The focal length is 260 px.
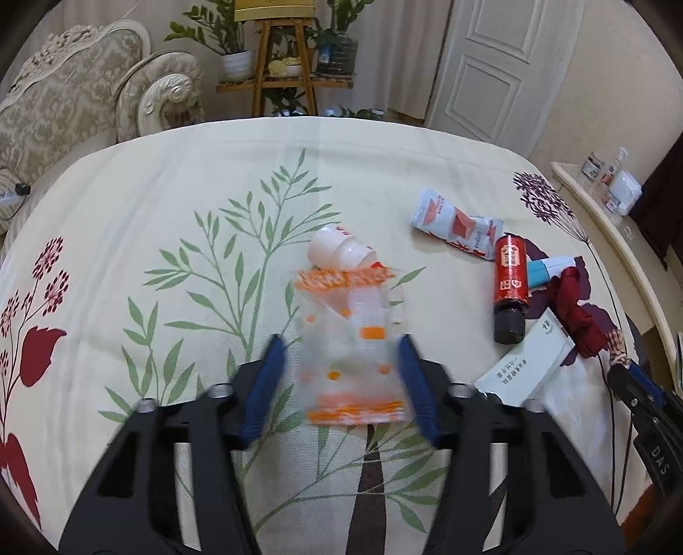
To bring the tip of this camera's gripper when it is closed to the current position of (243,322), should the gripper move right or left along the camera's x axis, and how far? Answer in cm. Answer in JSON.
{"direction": "left", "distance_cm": 5.1}

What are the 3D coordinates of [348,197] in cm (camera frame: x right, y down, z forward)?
(0.5, -5.8, 19.1)

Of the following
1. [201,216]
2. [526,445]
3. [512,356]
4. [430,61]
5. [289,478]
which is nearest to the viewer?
[526,445]

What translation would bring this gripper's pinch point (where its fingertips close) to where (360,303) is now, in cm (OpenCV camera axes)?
(0.9, -2.0, 0.3)

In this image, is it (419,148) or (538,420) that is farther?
(419,148)

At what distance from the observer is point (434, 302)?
0.476 feet

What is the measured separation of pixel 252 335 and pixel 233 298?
2.5 cm

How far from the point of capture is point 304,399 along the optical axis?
11.0 centimetres

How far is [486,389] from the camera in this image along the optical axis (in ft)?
0.361

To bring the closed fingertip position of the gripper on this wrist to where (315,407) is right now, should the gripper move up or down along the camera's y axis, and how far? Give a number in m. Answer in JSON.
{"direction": "down", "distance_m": 0.025}

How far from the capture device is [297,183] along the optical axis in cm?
19.6

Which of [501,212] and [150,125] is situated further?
[150,125]

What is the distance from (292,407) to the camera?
4.22 inches

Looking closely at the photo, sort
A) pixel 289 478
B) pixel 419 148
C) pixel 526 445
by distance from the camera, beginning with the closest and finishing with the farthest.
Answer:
1. pixel 526 445
2. pixel 289 478
3. pixel 419 148

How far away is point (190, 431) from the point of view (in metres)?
0.054

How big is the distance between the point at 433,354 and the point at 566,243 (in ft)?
0.669

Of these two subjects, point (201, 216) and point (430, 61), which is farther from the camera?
point (430, 61)

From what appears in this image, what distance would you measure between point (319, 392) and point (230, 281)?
7.9 centimetres

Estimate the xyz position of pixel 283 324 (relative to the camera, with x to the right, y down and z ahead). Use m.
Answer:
(-0.030, 0.025, 0.130)

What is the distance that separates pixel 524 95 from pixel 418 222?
1.584 m

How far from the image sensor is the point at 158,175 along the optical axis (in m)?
0.198

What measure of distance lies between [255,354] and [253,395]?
46 mm

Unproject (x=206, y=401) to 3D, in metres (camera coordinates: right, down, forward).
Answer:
(-0.042, 0.039, 0.067)

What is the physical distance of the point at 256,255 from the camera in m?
0.153

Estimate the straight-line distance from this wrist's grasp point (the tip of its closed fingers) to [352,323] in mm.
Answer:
12

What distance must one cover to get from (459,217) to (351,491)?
169 millimetres

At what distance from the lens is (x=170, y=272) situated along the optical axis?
0.140 m
